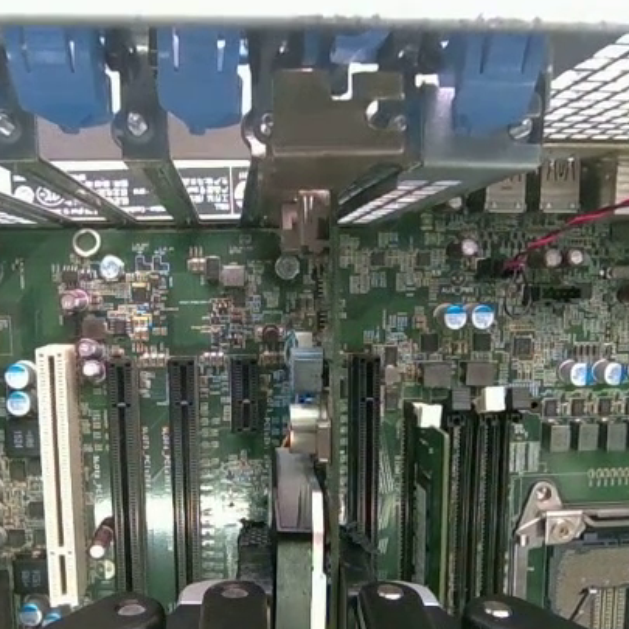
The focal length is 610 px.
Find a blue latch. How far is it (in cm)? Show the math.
Position in the image: (58, 70)
Edge pixels: (13, 84), (105, 68)
Size in the image = sqrt((105 - 13)^2 + (84 - 68)^2) = 93 px
Actual size: about 1.2 cm
Distance = focal length * actual size / size in the image = 610 * 1.2 / 93 = 7.9 cm
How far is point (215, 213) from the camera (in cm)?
19.3
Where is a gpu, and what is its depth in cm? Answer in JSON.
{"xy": [298, 510], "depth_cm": 12.9}
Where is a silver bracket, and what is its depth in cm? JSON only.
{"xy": [322, 131], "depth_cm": 9.1}
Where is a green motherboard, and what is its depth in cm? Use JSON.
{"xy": [196, 284], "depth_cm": 20.6}
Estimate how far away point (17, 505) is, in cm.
20.9
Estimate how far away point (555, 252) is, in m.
0.203
